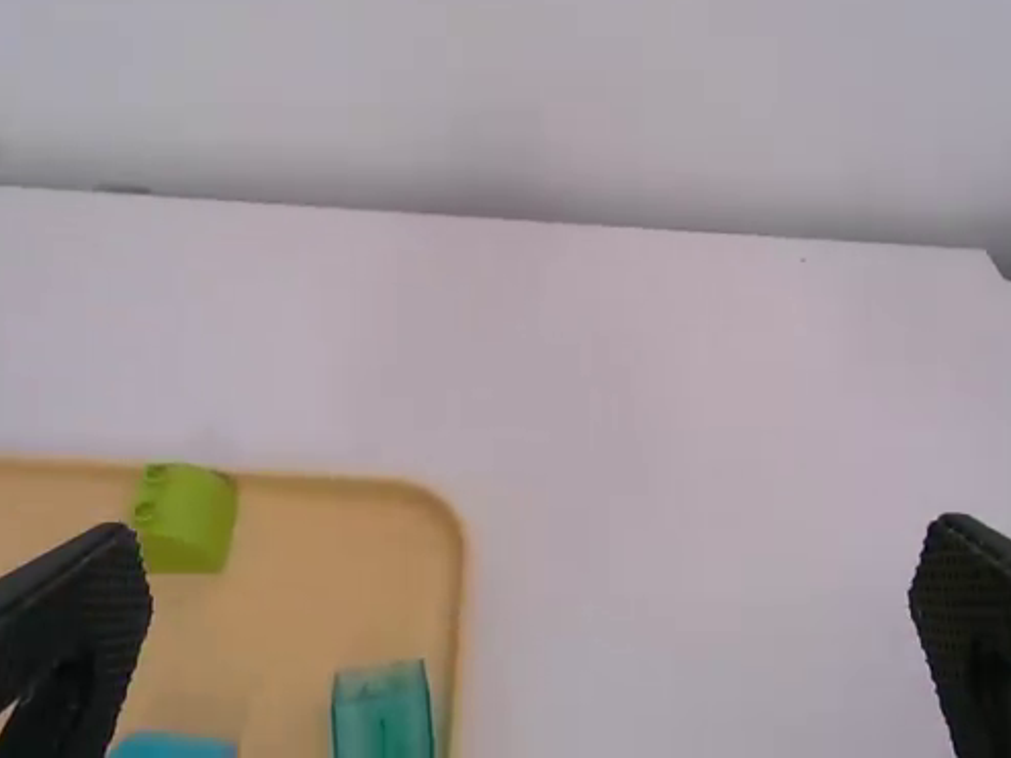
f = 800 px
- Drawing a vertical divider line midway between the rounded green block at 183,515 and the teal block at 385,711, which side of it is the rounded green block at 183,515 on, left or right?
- Left
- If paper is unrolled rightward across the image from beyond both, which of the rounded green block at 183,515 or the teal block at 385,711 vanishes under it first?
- The rounded green block
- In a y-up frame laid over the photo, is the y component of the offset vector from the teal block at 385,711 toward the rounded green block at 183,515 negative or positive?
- Positive
